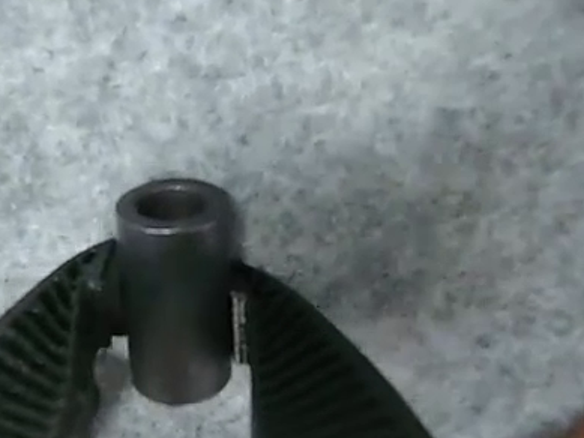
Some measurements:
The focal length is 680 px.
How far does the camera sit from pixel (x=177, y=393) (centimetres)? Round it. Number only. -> 12
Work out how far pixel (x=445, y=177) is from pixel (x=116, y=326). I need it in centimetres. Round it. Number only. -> 6
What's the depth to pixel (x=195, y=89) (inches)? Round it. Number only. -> 4
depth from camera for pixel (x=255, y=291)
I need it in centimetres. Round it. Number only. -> 12
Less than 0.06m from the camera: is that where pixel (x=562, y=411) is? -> no
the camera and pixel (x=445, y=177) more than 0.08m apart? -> yes
